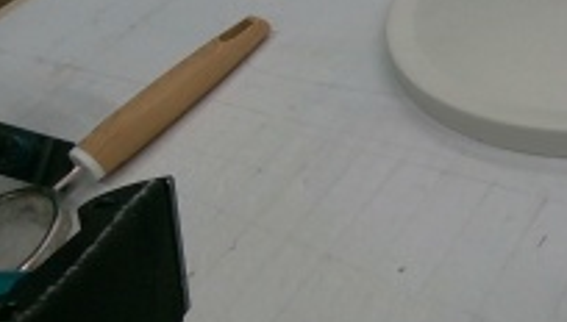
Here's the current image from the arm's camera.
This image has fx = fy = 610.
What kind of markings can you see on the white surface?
The white surface has faint thin lines and a few small dark specks.
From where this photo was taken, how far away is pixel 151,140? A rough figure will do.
The distance from the camera to pixel 151,140 comes out to 31 cm.
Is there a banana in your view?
No, there isn't.
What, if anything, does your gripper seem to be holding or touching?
A strainer with a wooden handle
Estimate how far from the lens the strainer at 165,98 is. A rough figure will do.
Measured from the camera, the strainer at 165,98 is 30 cm away.
